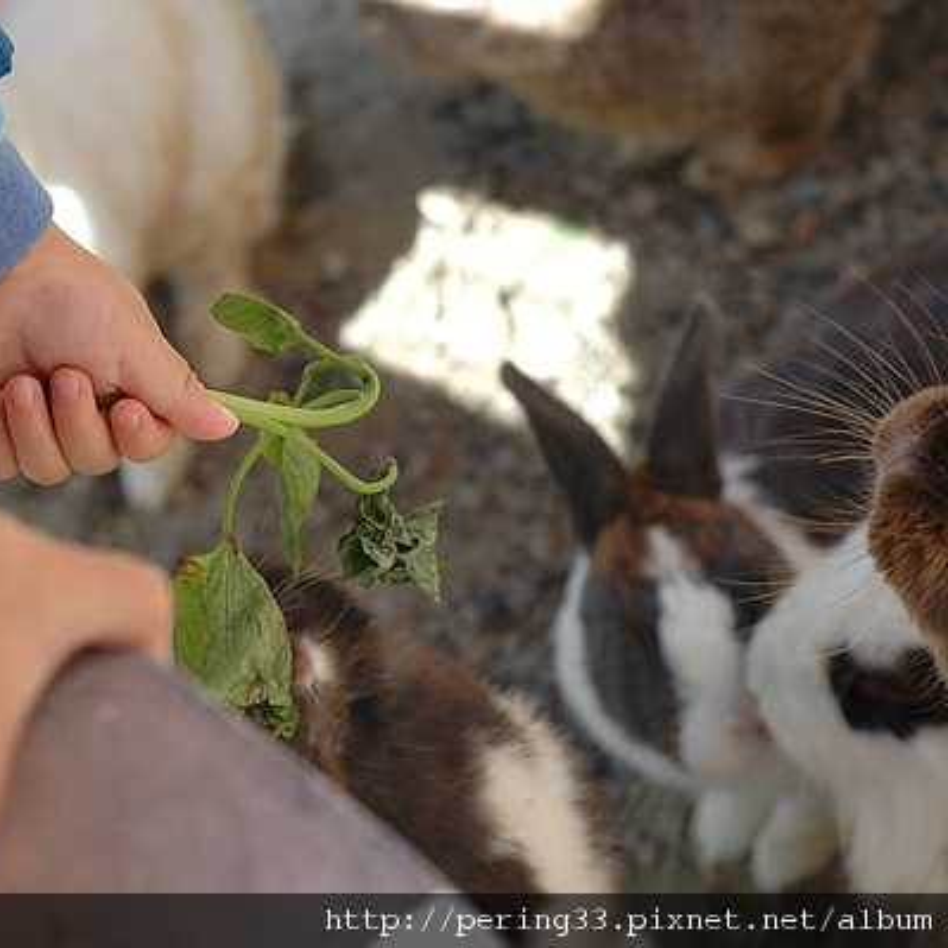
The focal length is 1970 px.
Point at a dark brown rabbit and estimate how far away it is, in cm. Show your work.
Location: (438, 751)
Edges: (262, 571), (595, 892)
Span in pixels = sqrt((595 - 262)**2 + (892 - 571)**2) = 463 px
True span ~ 17.1 cm
Distance = focal length * true span / span in pixels = 1970 * 17.1 / 463 = 72.8 cm
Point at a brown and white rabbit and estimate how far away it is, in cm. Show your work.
Location: (675, 621)
Edges: (509, 364), (761, 887)
Span in pixels = sqrt((761 - 509)**2 + (887 - 364)**2) = 581 px
True span ~ 26.7 cm
Distance = focal length * true span / span in pixels = 1970 * 26.7 / 581 = 90.5 cm
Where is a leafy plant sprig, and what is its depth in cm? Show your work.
Location: (226, 576)
Edges: (250, 713), (326, 348)
Span in pixels = sqrt((326 - 250)**2 + (713 - 348)**2) = 373 px
True span ~ 12.0 cm
Distance = focal length * true span / span in pixels = 1970 * 12.0 / 373 = 63.4 cm
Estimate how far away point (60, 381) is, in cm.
65.2
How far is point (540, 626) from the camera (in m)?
1.111
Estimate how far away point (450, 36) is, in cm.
121.8
